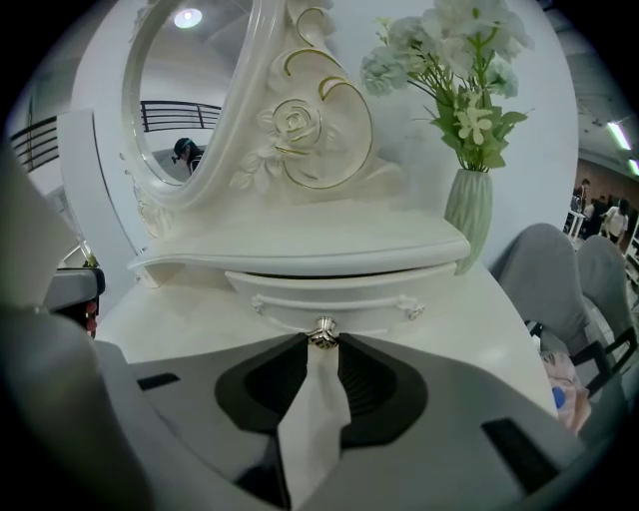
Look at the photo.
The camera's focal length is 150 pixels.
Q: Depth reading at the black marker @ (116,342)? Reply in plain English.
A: I can't find the black marker in this picture.
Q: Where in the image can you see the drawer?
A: (328,292)
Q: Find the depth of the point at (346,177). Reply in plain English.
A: From the viewpoint of this photo, the point at (346,177) is 16.3 centimetres away.
